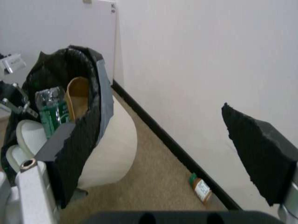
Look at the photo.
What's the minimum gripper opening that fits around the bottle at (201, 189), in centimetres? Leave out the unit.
5.5
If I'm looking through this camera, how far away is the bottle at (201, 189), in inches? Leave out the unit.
24.2
